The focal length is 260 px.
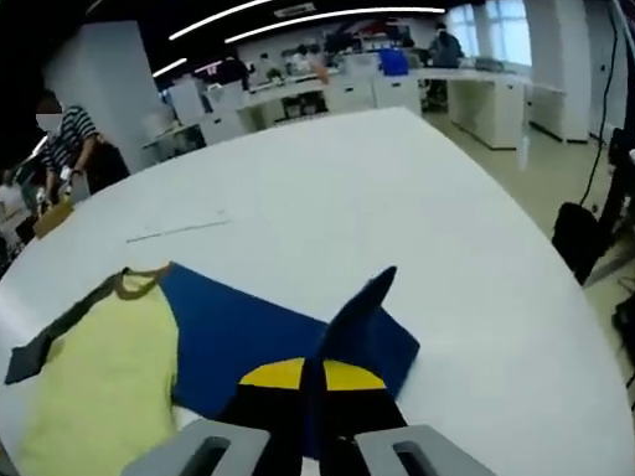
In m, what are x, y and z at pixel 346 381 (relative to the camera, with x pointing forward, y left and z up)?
(0.085, -0.011, -0.052)

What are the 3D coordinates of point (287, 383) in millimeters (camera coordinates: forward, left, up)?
(81, 10, -51)

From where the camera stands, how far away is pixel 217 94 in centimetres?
198.6

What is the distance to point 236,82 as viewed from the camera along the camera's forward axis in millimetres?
2034

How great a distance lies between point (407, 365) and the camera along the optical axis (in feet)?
0.598

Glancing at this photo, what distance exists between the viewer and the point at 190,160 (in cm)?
86.7

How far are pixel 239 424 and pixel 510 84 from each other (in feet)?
9.524

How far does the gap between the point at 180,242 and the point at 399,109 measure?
0.808 meters

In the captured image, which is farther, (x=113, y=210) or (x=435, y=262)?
(x=113, y=210)

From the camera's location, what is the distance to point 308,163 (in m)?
0.560

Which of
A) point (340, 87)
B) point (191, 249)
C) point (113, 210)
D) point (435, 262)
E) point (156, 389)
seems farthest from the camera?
point (340, 87)

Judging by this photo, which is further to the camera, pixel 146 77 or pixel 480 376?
pixel 146 77

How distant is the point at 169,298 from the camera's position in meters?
0.301

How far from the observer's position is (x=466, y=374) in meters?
0.166

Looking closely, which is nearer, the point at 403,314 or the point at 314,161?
the point at 403,314

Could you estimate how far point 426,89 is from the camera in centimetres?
365.4

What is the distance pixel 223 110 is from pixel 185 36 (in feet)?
12.631

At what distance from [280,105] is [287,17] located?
2444mm

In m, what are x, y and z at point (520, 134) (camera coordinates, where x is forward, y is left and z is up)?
(1.991, -2.130, 1.078)

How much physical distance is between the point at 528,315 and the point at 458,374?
98 mm

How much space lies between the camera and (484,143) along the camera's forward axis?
2.292 m

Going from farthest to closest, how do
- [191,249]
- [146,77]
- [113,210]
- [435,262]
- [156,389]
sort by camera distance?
[146,77] → [113,210] → [191,249] → [435,262] → [156,389]

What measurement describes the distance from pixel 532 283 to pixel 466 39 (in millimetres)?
5279
